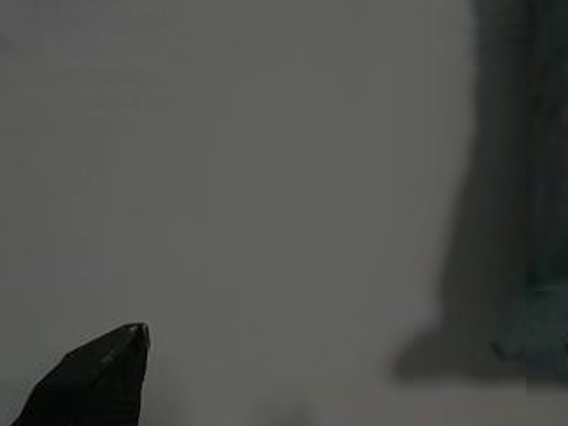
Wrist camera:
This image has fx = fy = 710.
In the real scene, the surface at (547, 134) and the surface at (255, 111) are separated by 17.4 centimetres, point to point.
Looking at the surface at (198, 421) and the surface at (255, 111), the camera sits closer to the surface at (198, 421).
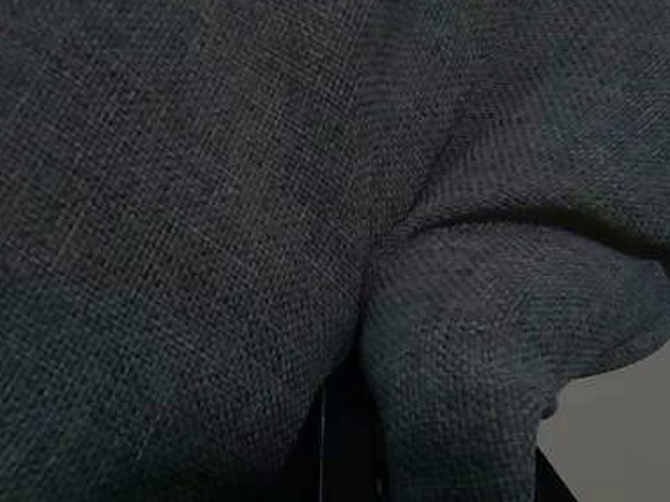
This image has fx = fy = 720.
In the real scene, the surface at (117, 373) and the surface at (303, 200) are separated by 3.0 centimetres, point to point.
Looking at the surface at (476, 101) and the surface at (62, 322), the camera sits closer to the surface at (62, 322).
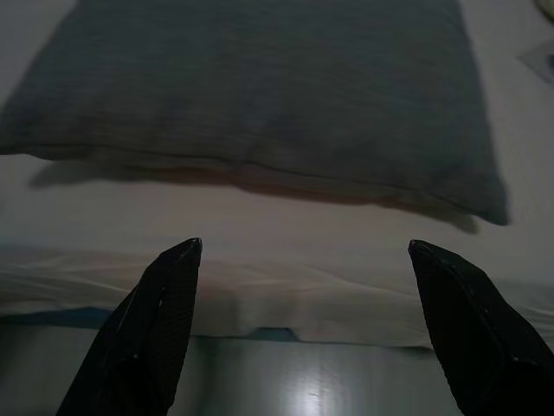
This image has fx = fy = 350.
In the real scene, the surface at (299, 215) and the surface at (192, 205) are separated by 9.3 centimetres, point to point.
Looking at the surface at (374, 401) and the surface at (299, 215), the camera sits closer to the surface at (299, 215).
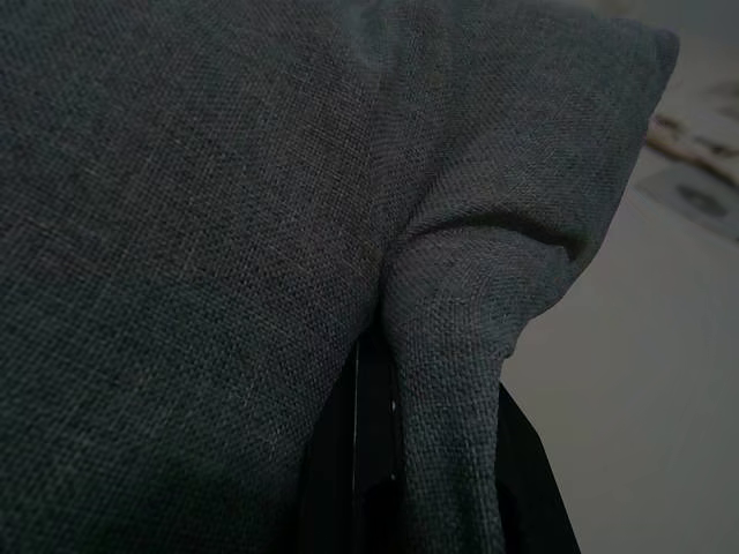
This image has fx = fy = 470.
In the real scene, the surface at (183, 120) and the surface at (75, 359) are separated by 3.8 centimetres, point to point.
